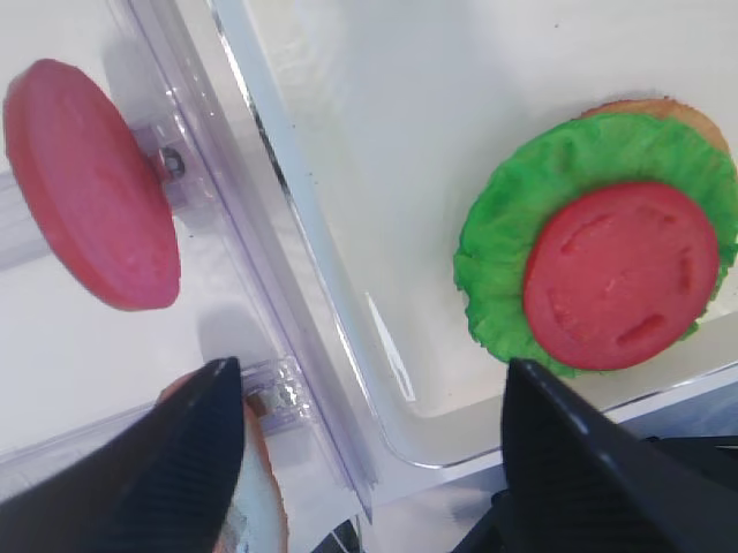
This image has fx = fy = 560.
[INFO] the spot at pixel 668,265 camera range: 224 mm.
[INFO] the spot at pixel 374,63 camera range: 214 mm.
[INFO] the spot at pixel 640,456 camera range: 80 mm.
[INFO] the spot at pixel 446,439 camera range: 271 mm.
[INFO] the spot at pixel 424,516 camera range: 554 mm.
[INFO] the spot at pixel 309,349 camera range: 255 mm.
